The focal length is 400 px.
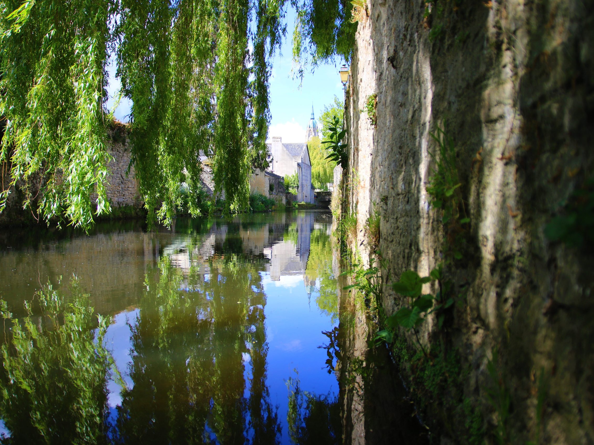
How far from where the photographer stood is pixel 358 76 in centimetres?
544

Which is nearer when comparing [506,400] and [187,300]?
[506,400]

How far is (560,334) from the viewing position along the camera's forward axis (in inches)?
37.4

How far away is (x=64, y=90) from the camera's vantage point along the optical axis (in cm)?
343

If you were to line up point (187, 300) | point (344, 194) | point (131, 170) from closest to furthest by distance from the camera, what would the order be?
1. point (187, 300)
2. point (344, 194)
3. point (131, 170)

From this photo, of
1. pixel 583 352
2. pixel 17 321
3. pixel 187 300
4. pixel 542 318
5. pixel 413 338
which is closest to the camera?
pixel 583 352

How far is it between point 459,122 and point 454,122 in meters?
0.06

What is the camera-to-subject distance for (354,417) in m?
2.14

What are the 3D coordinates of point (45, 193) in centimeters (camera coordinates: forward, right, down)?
(377, -233, -27)

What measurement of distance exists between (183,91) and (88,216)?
234cm

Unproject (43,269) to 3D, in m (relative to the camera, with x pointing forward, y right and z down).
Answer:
(5.48, -3.41, 0.63)

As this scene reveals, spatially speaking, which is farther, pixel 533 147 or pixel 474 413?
pixel 474 413

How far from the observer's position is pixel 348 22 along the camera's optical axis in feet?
21.2

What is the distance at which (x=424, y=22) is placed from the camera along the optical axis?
209cm

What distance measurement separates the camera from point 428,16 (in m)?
2.02

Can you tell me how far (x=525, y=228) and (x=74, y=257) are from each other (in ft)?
22.6

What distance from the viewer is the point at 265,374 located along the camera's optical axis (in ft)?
8.39

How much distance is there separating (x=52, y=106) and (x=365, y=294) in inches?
134

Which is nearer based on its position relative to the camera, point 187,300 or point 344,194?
point 187,300

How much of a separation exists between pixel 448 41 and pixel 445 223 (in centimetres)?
83

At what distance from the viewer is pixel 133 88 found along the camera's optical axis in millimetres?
3892

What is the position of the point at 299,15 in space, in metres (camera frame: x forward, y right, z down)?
(6.62, 0.05, -3.46)

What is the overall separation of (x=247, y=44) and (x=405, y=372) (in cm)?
485
